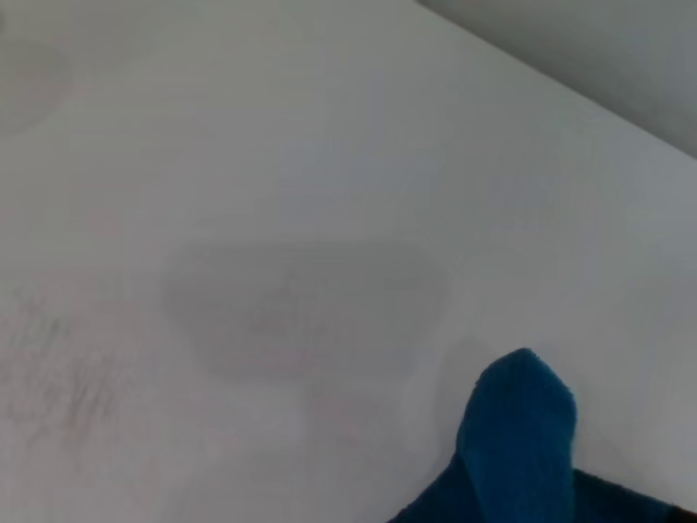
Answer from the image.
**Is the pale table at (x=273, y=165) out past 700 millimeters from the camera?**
no

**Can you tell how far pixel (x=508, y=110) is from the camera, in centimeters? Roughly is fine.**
The camera is 37 centimeters from pixel (x=508, y=110).

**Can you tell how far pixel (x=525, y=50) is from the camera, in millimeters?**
Somewhere near 416 millimeters.

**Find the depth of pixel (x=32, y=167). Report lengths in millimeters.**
Estimated at 312 millimeters.

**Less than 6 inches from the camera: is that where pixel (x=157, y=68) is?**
no

